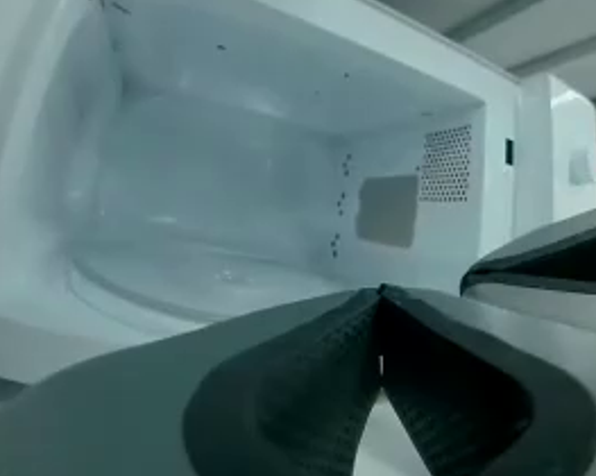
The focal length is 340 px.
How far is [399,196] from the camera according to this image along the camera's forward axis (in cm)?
33.1

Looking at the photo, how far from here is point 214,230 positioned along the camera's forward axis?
413 millimetres

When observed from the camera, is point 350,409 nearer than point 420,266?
Yes

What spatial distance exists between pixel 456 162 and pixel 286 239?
244mm

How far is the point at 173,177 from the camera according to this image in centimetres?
38.5

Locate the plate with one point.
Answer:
[186,257]

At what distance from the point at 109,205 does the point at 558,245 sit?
1.284 ft

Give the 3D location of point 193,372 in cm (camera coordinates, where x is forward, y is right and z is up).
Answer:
(7.4, -2.1, -2.8)

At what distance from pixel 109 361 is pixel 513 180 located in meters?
0.278

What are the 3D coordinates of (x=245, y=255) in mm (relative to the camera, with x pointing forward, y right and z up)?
(430, -62, -21)

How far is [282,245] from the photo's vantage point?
1.467 feet

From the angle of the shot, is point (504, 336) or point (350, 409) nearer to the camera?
point (504, 336)

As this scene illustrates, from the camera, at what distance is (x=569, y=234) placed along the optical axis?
0.135m

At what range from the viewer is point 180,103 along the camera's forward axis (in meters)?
0.367

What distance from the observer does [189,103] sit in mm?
370

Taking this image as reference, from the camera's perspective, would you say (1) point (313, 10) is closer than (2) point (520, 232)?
Yes

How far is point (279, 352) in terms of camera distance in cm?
8.2
